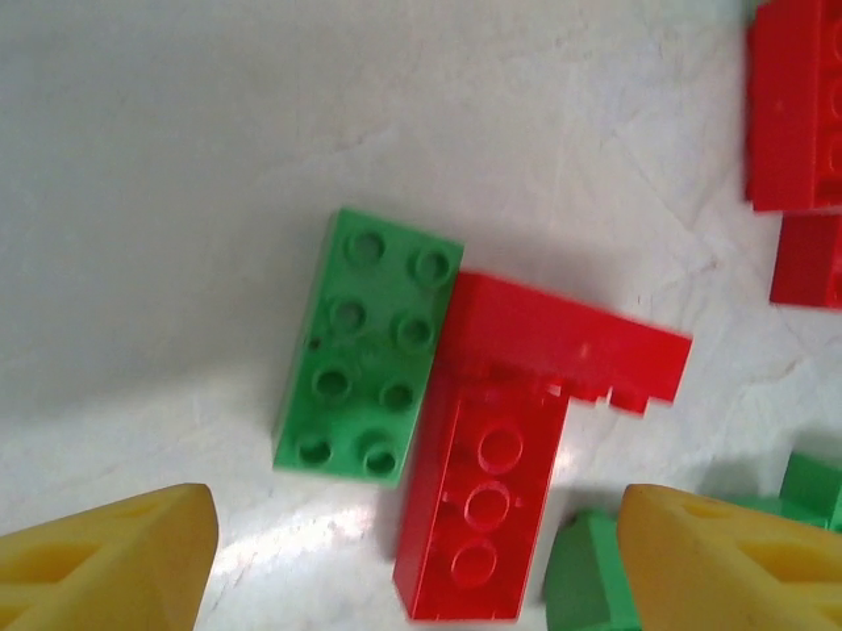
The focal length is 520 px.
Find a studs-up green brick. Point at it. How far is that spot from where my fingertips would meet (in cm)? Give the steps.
Where the fingertips would meet: pixel (417, 512), depth ≈ 9.3 cm
Studs-up green brick: pixel (387, 275), depth ≈ 12.1 cm
Forward = object depth − fingertip depth = 12.1 − 9.3 = 2.8 cm
Right of the fingertips ≈ -0.7 cm
Down from the fingertips ≈ -4.5 cm
Distance = √(forward² + right² + down²) = √(2.8² + (-0.7)² + (-4.5)²) = 5.3 cm
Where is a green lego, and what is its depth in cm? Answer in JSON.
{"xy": [811, 485], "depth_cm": 18.4}
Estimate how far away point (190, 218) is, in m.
0.13
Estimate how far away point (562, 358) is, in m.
0.12
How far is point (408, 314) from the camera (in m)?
0.12
